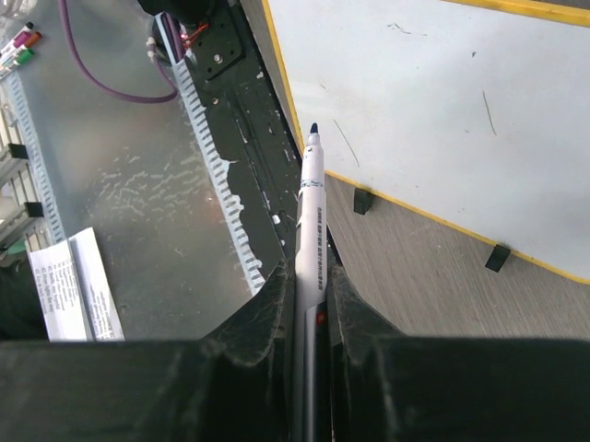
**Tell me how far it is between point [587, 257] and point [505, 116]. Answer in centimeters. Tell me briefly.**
Looks like 13.8 cm.

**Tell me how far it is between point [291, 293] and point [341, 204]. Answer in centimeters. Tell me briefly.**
Looks like 34.0 cm.

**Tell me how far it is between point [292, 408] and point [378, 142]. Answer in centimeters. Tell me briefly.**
Looks like 27.9 cm.

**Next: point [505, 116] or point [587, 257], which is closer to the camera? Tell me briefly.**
Point [505, 116] is closer to the camera.

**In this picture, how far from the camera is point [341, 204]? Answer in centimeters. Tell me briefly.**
44.7 cm.

